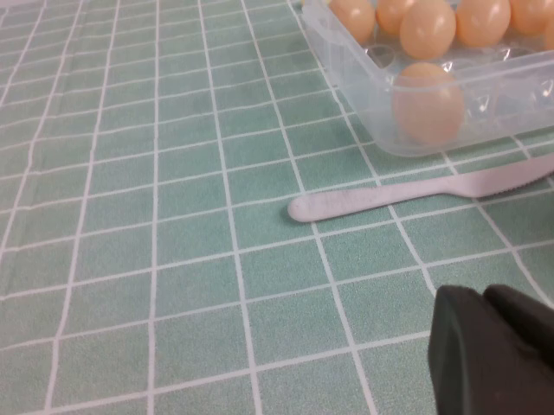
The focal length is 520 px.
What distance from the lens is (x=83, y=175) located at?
1.245 feet

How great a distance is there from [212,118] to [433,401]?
0.897ft

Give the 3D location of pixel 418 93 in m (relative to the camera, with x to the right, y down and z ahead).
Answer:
(0.077, -0.066, 0.293)

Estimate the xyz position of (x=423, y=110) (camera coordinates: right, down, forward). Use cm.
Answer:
(8.3, -5.9, 30.2)

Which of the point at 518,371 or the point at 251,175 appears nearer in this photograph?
the point at 518,371

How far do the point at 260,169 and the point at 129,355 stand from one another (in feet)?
0.502

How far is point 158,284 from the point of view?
0.953 feet

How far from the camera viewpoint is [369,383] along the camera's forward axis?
9.08 inches

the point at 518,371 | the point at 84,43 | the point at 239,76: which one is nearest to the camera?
the point at 518,371

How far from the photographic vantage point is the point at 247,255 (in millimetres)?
298

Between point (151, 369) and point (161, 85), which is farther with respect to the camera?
point (161, 85)

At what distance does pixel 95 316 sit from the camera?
0.279 meters

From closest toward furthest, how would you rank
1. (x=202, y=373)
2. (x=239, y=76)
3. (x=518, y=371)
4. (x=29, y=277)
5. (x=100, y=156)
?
(x=518, y=371) < (x=202, y=373) < (x=29, y=277) < (x=100, y=156) < (x=239, y=76)

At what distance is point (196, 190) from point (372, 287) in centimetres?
14.0

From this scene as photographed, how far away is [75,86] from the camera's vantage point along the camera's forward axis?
490mm

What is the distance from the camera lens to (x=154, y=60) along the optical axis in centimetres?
51.0

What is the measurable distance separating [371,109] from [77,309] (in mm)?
205

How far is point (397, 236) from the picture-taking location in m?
0.293

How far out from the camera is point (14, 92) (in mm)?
499

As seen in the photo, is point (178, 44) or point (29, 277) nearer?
point (29, 277)

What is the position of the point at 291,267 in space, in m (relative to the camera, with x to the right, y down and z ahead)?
(0.007, 0.030, 0.286)

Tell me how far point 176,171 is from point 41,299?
0.122 meters

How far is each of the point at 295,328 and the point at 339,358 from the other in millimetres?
27
